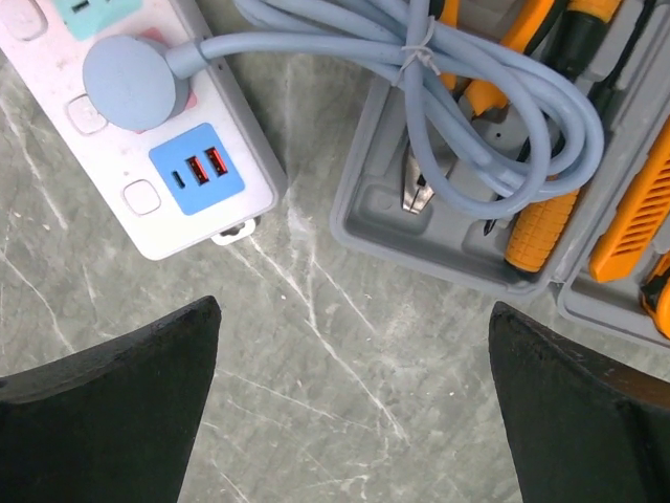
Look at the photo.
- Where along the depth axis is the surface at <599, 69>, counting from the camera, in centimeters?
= 19.4
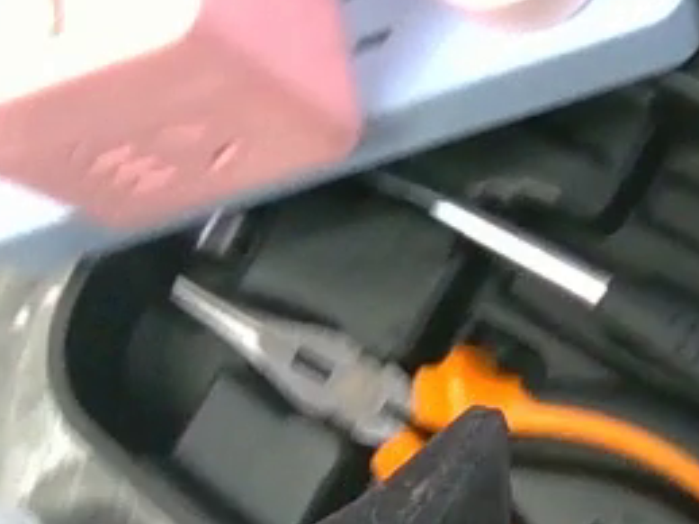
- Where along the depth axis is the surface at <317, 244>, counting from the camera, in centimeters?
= 28.2
